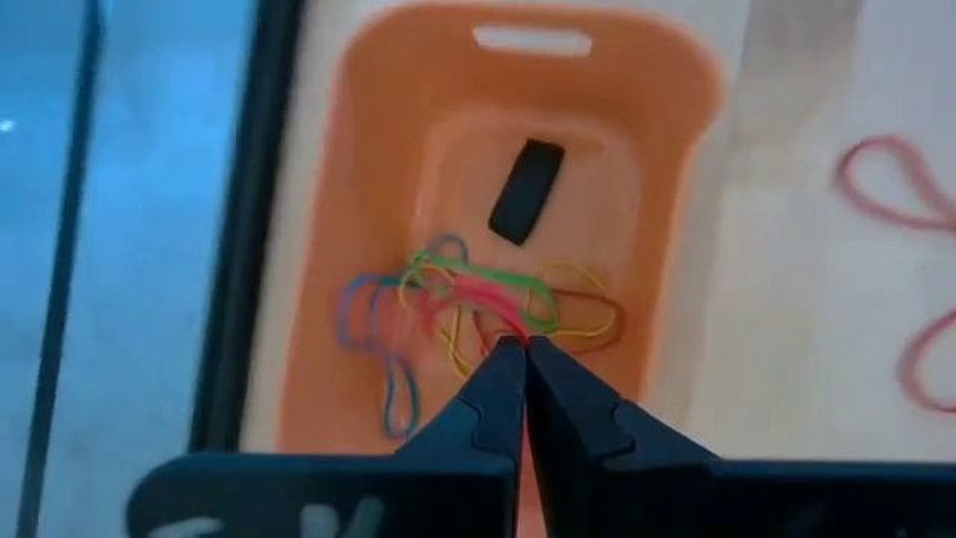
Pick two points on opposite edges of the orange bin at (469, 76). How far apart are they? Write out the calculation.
Real size: about 15.8 cm
Edge pixels: (314, 208), (666, 265)
Apparent size = sqrt((666 - 314)^2 + (265 - 208)^2) = 357 px
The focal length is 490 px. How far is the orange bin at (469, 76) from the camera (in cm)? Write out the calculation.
Depth = focal length * real size / apparent size = 490 * 15.8 / 357 = 21.7 cm
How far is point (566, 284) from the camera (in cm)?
23.9
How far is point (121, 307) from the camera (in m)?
0.310
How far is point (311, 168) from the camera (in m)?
0.279
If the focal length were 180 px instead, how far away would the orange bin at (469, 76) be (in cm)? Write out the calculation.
Depth = focal length * real size / apparent size = 180 * 15.8 / 357 = 8.0 cm
